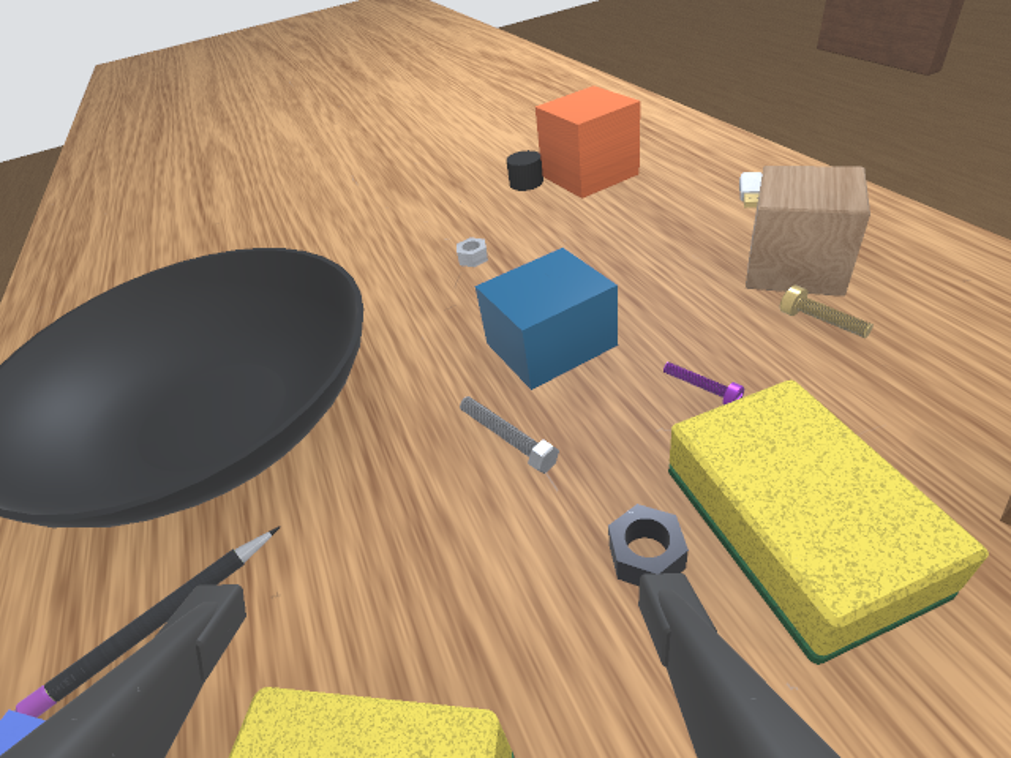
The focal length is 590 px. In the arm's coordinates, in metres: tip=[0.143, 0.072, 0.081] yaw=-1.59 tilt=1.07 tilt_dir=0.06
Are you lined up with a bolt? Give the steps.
Bolt: pixel (512, 436)
Where the gripper would land if lowered vertically: (512, 752)
Gap right in the image ≈ 0.005 m
Gap up in the image ≈ 0.122 m
Image right, in the arm's axes = (cos(yaw), sin(yaw)) = (cos(-1.59), sin(-1.59)) = (-0.019, -1.000)
Image up, in the arm's axes = (-sin(yaw), cos(yaw)) = (1.000, -0.019)
Move = gap right × image right + gap up × image up = 0.005 × (-0.019, -1.000) + 0.122 × (1.000, -0.019) = (0.122, -0.007) m
Goal = tip + move = (0.143, 0.072) + (0.122, -0.007) = (0.265, 0.065) m
Length of the move = √(0.122² + (-0.007)²) = 0.122 m
Lined up (within 0.02 m)? 0.122 ≥ 0.02, so no
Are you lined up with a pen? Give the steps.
Pen: pixel (135, 632)
Where the gripper would land if lowered vertically: (512, 752)
Gap right in the image ≈ -0.143 m
Gap up in the image ≈ 0.047 m
Image right, in the arm's axes = (cos(yaw), sin(yaw)) = (cos(-1.59), sin(-1.59)) = (-0.019, -1.000)
Image up, in the arm's axes = (-sin(yaw), cos(yaw)) = (1.000, -0.019)
Move = gap right × image right + gap up × image up = -0.143 × (-0.019, -1.000) + 0.047 × (1.000, -0.019) = (0.050, 0.142) m
Goal = tip + move = (0.143, 0.072) + (0.050, 0.142) = (0.193, 0.214) m
Length of the move = √(0.050² + 0.142²) = 0.151 m
Lined up (within 0.02 m)? 0.151 ≥ 0.02, so no
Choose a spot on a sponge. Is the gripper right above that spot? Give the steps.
Sponge: pixel (819, 520)
Where the gripper would land if lowered vertically: (512, 752)
Gap right in the image ≈ 0.107 m
Gap up in the image ≈ 0.052 m
Image right, in the arm's axes = (cos(yaw), sin(yaw)) = (cos(-1.59), sin(-1.59)) = (-0.019, -1.000)
Image up, in the arm's axes = (-sin(yaw), cos(yaw)) = (1.000, -0.019)
Move = gap right × image right + gap up × image up = 0.107 × (-0.019, -1.000) + 0.052 × (1.000, -0.019) = (0.050, -0.108) m
Goal = tip + move = (0.143, 0.072) + (0.050, -0.108) = (0.193, -0.036) m
Length of the move = √(0.050² + (-0.108)²) = 0.119 m
Lined up (within 0.02 m)? 0.119 ≥ 0.02, so no
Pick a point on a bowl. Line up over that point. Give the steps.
Bowl: pixel (174, 387)
Where the gripper would land if lowered vertically: (512, 752)
Gap right in the image ≈ -0.188 m
Gap up in the image ≈ 0.192 m
Image right, in the arm's axes = (cos(yaw), sin(yaw)) = (cos(-1.59), sin(-1.59)) = (-0.019, -1.000)
Image up, in the arm's axes = (-sin(yaw), cos(yaw)) = (1.000, -0.019)
Move = gap right × image right + gap up × image up = -0.188 × (-0.019, -1.000) + 0.192 × (1.000, -0.019) = (0.196, 0.184) m
Goal = tip + move = (0.143, 0.072) + (0.196, 0.184) = (0.339, 0.256) m
Length of the move = √(0.196² + 0.184²) = 0.269 m
Lined up before the move (within 0.02 m)? 0.269 ≥ 0.02, so no
